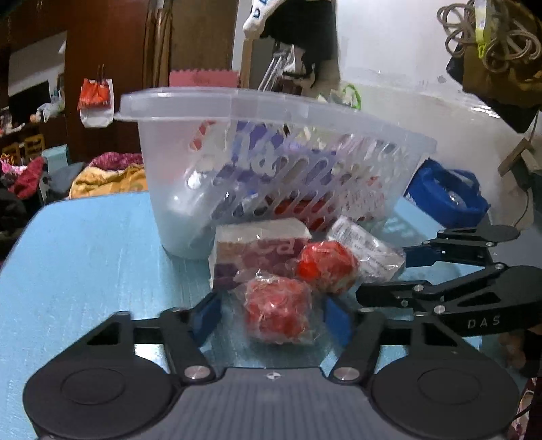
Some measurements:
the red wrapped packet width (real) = 0.039 m
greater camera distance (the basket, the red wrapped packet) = the basket
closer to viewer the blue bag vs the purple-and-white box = the purple-and-white box
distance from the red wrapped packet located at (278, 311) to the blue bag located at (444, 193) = 0.686 m
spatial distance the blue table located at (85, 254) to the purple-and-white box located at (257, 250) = 0.160 m
